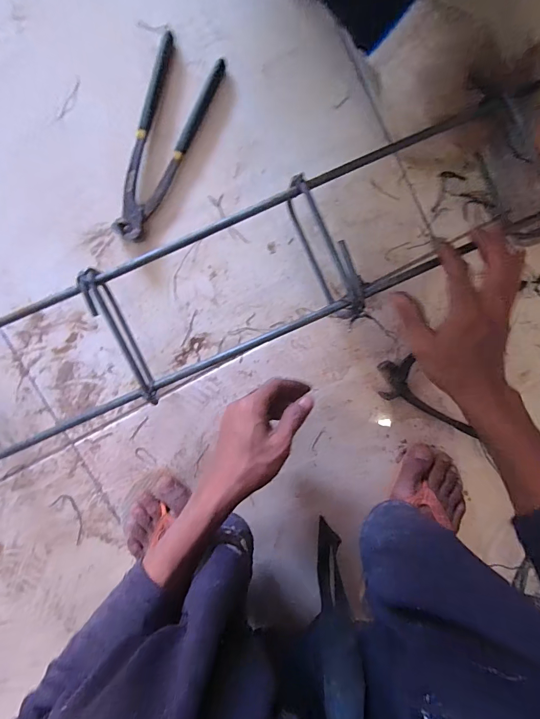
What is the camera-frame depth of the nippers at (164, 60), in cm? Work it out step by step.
Edge pixels: (173, 37), (118, 232)
Real span parallel to the image plane ~ 22.3 cm
Span in pixels = sqrt((173 - 118)**2 + (232 - 37)**2) = 203 px
Focal length ~ 370 px
Depth = focal length * real span / span in pixels = 370 * 22.3 / 203 = 40.6 cm
